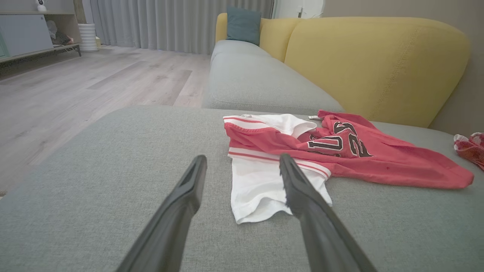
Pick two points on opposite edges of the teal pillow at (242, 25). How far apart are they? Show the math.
Physical span ≈ 42.9 cm
Endpoints: (227, 25), (259, 27)
Apparent span = √((259 - 227)² + (27 - 25)²) = 32 px
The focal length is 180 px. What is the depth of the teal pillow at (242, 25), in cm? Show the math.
Distance from the camera = focal length × physical span / apparent span = 180 × 42.9 / 32 = 241.3 cm
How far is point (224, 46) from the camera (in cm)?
180.1
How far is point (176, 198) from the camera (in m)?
0.076
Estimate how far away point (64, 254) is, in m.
0.166
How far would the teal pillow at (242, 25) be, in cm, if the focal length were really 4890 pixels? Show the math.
Distance from the camera = focal length × physical span / apparent span = 4890 × 42.9 / 32 = 6555.7 cm
